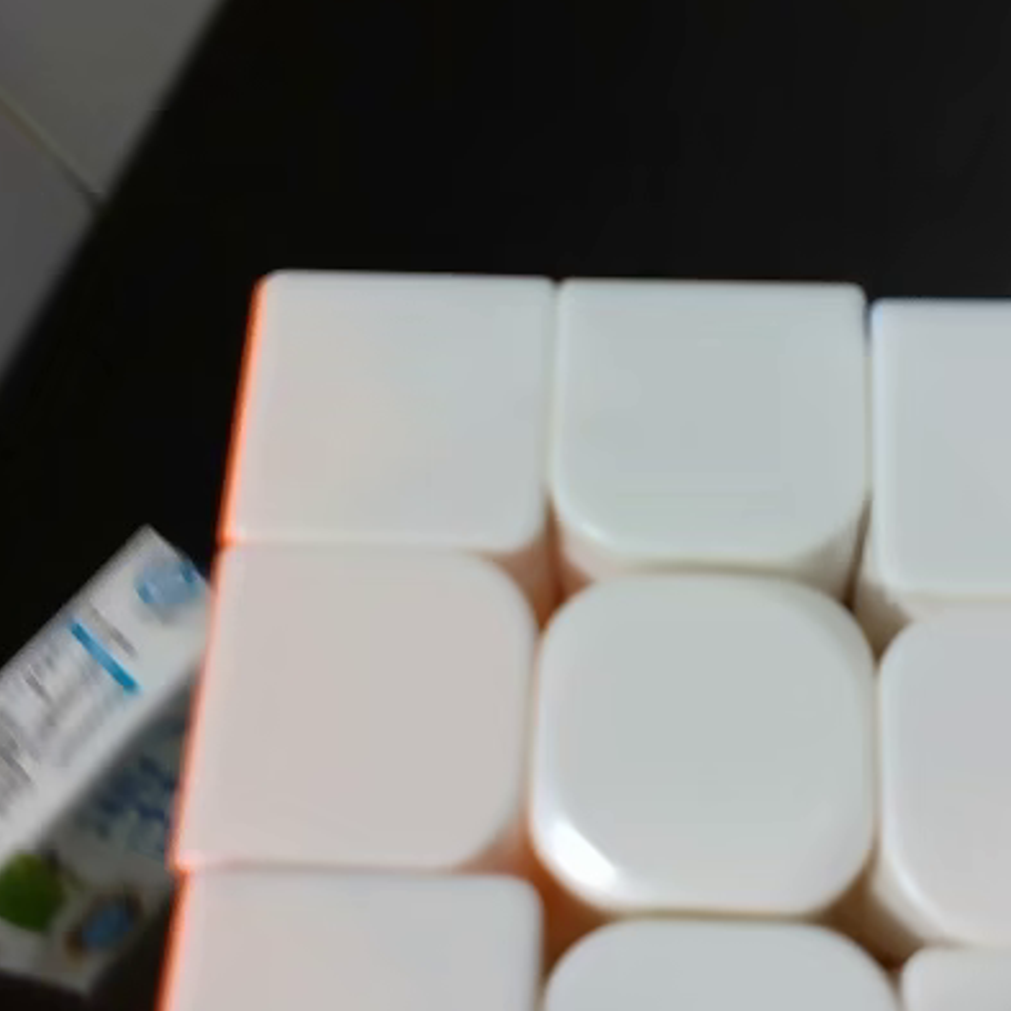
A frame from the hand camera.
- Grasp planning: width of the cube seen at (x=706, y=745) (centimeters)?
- 1.8 cm.
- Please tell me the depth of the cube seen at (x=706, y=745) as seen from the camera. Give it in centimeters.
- 8.1 cm.
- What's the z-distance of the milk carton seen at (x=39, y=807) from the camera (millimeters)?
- 362 mm.
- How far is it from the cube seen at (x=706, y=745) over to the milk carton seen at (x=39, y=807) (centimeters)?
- 31.7 cm.
